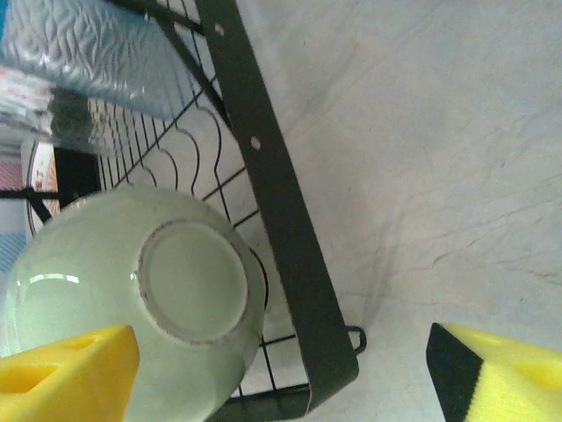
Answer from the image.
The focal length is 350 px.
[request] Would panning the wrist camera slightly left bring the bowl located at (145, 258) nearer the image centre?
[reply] yes
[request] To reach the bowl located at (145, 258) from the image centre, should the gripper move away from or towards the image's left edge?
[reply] towards
